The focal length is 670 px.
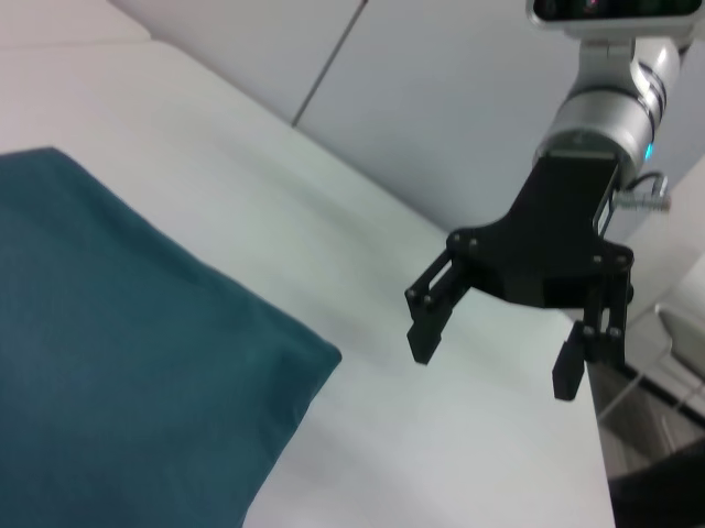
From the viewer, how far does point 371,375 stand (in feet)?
1.47

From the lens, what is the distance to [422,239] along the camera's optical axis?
0.71 meters

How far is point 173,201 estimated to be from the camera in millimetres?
489

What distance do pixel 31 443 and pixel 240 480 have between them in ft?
0.30

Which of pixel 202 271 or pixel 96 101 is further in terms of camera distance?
pixel 96 101

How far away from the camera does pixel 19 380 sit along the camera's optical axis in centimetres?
29.2

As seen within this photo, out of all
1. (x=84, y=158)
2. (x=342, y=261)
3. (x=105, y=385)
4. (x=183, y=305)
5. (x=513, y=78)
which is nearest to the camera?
(x=105, y=385)

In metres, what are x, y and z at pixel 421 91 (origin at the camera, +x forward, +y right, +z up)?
(0.734, 0.083, 0.193)

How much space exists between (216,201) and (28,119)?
5.54 inches

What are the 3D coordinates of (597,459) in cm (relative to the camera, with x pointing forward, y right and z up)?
(52.7, 19.6, -14.9)

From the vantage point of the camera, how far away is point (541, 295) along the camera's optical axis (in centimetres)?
32.2

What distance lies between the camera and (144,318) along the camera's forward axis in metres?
0.37

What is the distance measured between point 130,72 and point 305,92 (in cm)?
20.3

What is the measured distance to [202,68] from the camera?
0.76m

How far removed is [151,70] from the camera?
0.67 m

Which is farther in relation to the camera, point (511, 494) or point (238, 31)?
point (238, 31)

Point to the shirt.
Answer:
(121, 363)

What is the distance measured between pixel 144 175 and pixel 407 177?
35.6 cm
